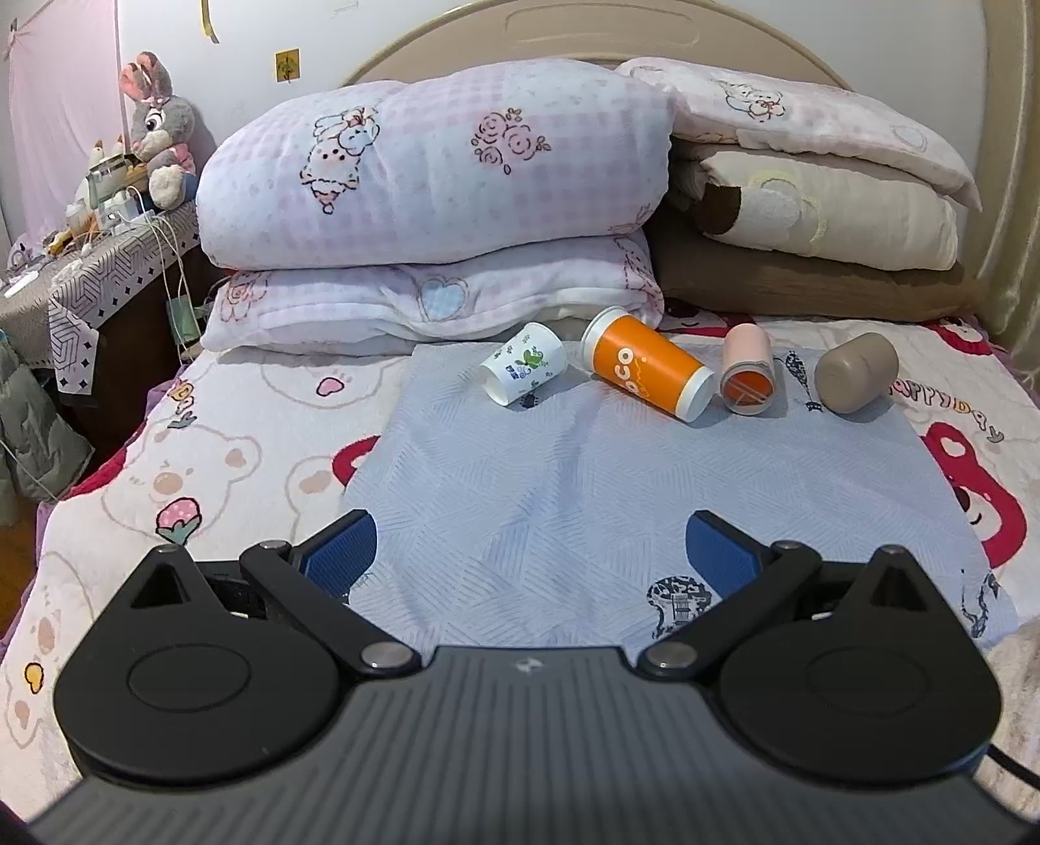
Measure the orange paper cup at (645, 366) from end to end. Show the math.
Real size ≈ 15.0 cm
Endpoints: (588, 328), (706, 406)
Size in pixels = √((706 − 588)² + (406 − 328)²) = 141 px
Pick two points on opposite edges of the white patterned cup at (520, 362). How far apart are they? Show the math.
Real size ≈ 5.8 cm
Endpoints: (504, 344), (539, 385)
Size in pixels = √((539 − 504)² + (385 − 344)²) = 54 px
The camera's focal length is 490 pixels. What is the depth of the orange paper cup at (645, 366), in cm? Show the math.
Depth = focal length × real size / size in pixels = 490 × 15.0 / 141 = 52.1 cm
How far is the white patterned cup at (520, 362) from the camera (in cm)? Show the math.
Depth = focal length × real size / size in pixels = 490 × 5.8 / 54 = 52.6 cm
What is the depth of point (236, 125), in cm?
101.6
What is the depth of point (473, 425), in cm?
50.9
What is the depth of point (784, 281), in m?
0.64
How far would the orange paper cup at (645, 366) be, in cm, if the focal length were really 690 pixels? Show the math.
Depth = focal length × real size / size in pixels = 690 × 15.0 / 141 = 73.4 cm
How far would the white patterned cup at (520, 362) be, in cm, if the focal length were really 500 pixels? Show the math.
Depth = focal length × real size / size in pixels = 500 × 5.8 / 54 = 53.7 cm
